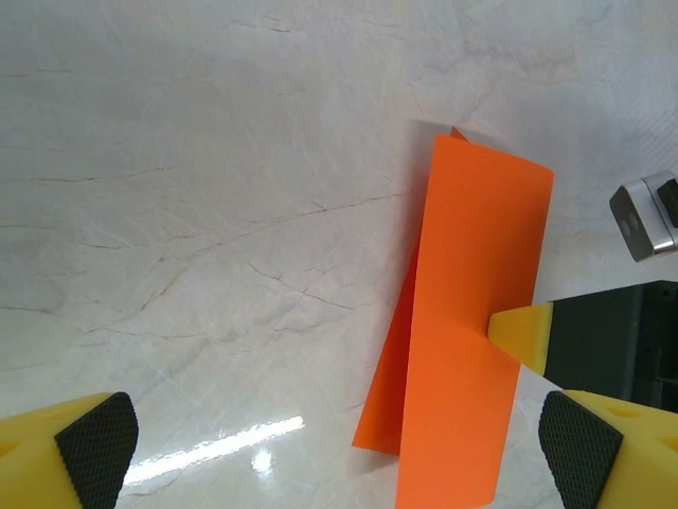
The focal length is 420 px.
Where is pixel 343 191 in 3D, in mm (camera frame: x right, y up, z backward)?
(5, 31, -202)

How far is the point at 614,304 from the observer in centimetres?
18.1

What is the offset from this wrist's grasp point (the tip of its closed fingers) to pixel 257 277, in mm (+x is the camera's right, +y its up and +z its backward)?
(-32, 26, -83)

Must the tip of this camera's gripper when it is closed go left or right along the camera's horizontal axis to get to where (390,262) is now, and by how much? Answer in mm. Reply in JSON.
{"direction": "right", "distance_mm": 30}

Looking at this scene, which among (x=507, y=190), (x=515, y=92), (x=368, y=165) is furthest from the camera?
(x=515, y=92)

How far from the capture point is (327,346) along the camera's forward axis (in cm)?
19.8

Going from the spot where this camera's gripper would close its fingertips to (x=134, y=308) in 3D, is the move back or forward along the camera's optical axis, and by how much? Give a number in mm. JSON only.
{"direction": "forward", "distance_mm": 54}

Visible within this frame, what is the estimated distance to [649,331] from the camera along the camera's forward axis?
0.179 m

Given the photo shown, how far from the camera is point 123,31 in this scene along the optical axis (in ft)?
0.469

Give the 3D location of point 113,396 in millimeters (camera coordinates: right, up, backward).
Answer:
(-46, -29, -86)

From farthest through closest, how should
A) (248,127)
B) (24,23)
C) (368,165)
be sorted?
1. (368,165)
2. (248,127)
3. (24,23)

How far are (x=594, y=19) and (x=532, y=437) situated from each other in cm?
36.1

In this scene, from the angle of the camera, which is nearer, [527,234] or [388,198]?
[388,198]

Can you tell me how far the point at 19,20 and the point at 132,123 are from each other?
4.1 centimetres

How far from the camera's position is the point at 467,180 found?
230 millimetres

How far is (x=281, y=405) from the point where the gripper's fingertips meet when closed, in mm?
99

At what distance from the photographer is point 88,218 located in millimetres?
138

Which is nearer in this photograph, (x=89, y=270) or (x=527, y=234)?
(x=89, y=270)

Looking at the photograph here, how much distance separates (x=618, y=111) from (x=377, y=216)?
0.339 meters

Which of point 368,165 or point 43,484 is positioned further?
point 368,165

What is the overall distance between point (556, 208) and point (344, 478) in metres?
0.260

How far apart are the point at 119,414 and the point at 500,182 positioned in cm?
22.0

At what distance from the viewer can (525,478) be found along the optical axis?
12.24 inches

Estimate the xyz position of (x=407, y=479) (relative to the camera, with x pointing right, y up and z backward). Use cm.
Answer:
(4.0, -12.0, -22.1)

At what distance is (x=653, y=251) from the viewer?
217 millimetres

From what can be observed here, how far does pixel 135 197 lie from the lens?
0.146 meters

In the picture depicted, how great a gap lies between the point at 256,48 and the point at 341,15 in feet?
0.175
